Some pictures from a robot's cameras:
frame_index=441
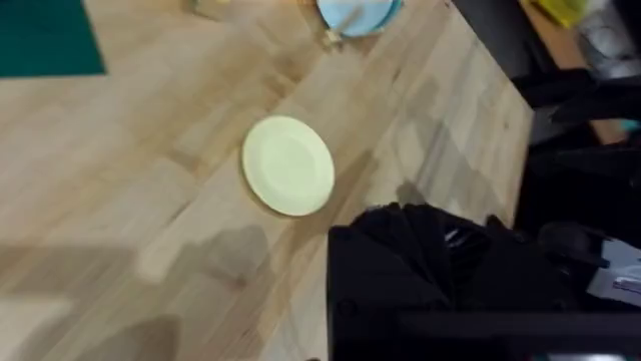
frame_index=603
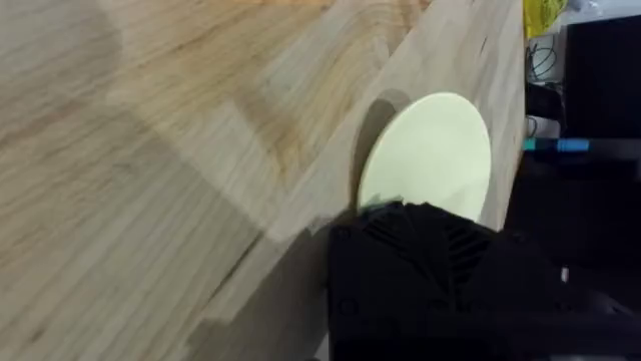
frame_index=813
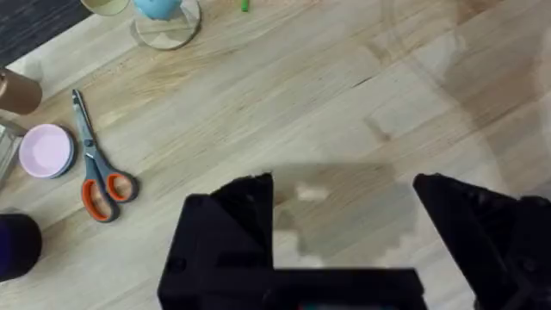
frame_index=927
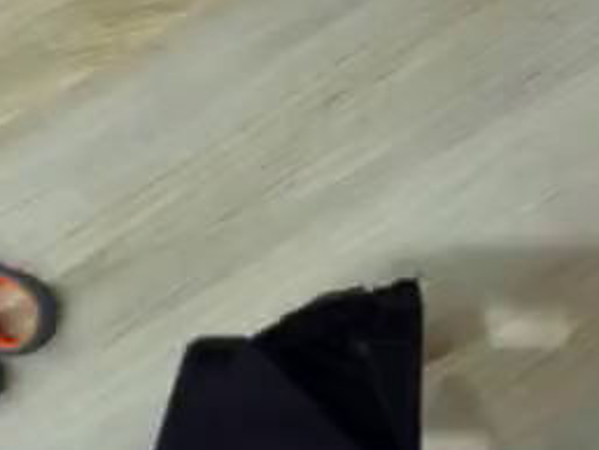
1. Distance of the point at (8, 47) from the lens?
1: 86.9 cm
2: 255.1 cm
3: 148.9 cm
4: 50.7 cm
4
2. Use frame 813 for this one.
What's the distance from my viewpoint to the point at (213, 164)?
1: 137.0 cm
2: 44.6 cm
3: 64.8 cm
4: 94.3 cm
2
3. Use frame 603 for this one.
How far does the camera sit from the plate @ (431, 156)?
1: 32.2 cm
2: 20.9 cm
2
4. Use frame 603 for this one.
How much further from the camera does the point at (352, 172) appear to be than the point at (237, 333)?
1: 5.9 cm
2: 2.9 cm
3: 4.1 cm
1
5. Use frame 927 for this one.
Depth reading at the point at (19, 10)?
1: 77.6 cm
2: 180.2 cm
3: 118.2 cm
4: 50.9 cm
4
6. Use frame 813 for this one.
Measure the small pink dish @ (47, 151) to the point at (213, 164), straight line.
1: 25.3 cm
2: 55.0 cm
1
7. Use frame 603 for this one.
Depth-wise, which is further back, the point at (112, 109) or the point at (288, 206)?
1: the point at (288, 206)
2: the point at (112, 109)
1
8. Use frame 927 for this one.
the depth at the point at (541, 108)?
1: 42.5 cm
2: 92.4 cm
1
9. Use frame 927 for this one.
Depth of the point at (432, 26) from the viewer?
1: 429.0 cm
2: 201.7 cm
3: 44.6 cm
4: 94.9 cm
3
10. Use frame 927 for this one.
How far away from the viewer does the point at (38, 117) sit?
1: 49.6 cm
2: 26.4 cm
1
